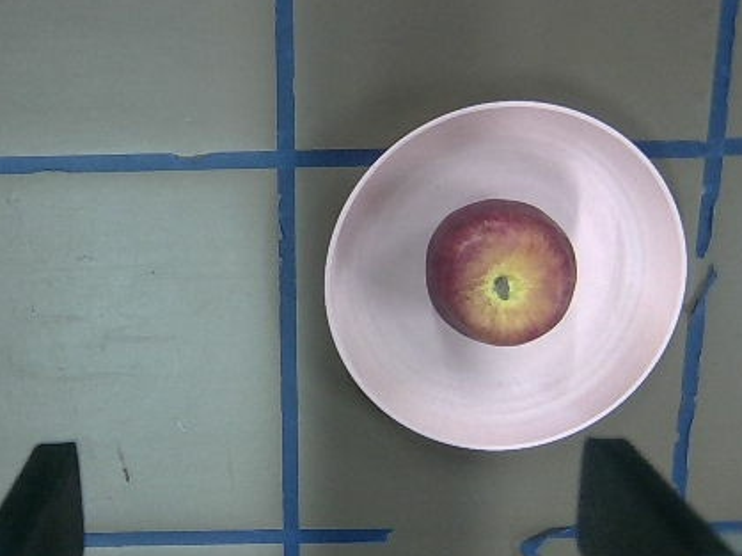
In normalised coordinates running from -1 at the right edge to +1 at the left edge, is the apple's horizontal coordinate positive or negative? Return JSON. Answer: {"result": "negative"}
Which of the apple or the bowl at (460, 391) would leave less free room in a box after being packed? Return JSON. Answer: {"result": "the bowl"}
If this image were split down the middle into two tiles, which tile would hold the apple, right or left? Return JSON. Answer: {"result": "right"}
